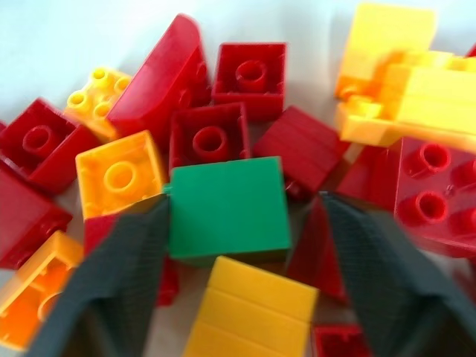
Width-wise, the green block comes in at 3.7 centimeters.
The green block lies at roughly 9.4 centimeters from the camera.
